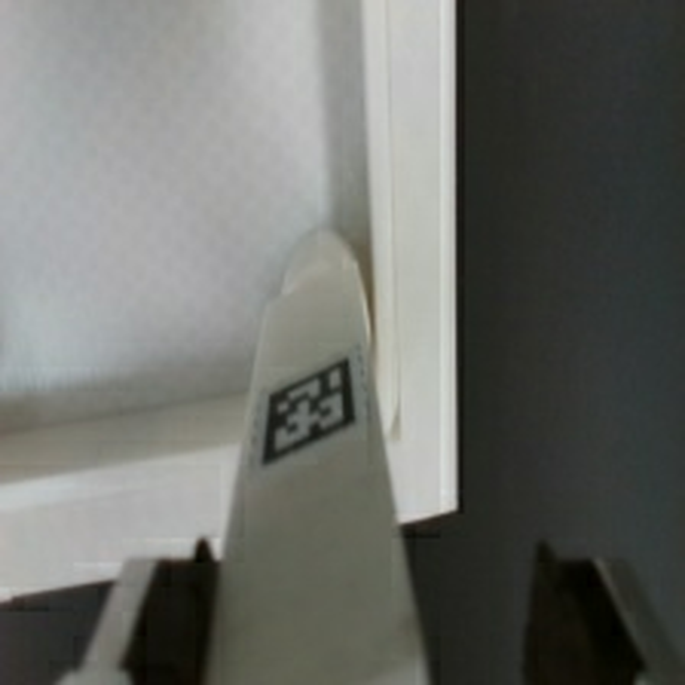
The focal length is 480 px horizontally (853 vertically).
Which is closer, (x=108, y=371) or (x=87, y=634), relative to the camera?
(x=108, y=371)

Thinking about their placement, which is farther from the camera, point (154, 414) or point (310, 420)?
point (154, 414)

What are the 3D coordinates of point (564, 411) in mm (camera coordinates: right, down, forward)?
(93, 18, 209)

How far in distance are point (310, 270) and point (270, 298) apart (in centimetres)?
3.0

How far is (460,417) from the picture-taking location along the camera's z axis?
0.208 meters

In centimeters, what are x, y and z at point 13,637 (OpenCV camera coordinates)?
(-15.4, 7.8, 22.3)

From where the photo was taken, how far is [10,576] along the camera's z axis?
7.24 inches

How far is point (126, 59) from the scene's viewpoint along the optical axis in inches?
6.80

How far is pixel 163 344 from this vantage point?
7.62 inches

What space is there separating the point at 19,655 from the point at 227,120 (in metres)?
0.175

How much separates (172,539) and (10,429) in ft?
0.247

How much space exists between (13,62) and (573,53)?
0.202 metres

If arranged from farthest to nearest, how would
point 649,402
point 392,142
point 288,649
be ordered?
point 649,402 → point 392,142 → point 288,649

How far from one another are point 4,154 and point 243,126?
88 millimetres

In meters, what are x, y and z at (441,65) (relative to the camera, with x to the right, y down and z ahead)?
(0.030, -0.048, 0.152)

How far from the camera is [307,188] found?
18.4cm

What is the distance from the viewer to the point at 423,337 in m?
0.170

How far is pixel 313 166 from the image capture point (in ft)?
0.598

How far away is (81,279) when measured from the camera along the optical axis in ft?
0.616

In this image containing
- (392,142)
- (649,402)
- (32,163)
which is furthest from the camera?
(649,402)

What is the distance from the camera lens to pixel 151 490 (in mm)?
179

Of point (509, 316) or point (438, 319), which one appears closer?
point (438, 319)

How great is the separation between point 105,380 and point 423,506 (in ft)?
0.425
